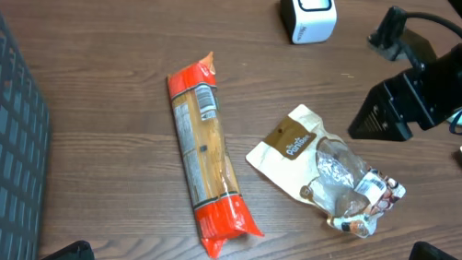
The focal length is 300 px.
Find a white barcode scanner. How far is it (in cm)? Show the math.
Position in the image: (306, 3)
Endpoints: (282, 14), (336, 14)
Apparent size = 336 - 282 = 54 px
Physical size ≈ 10.7 cm
Depth = focal length * physical size / apparent size = 300 * 10.7 / 54 = 59.4 cm
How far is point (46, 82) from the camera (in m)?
0.476
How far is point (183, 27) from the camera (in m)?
0.575
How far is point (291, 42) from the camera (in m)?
0.609
